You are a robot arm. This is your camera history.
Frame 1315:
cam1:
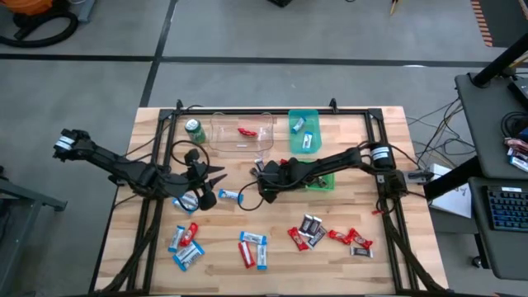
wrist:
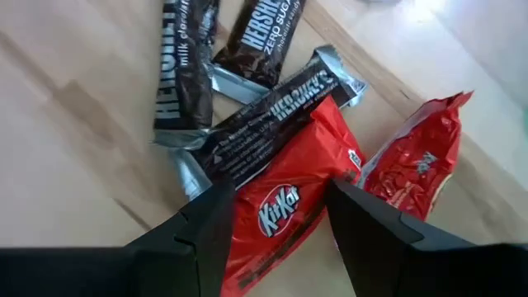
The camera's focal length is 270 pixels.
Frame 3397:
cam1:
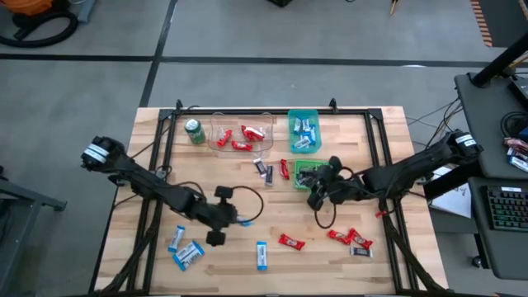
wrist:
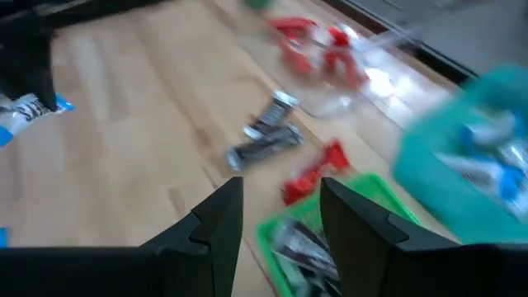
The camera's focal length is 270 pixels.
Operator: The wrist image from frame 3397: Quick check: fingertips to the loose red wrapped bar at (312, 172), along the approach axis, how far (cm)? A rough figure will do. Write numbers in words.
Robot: fifteen centimetres
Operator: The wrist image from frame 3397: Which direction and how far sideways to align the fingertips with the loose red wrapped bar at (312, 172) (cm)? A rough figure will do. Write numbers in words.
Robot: right by four centimetres
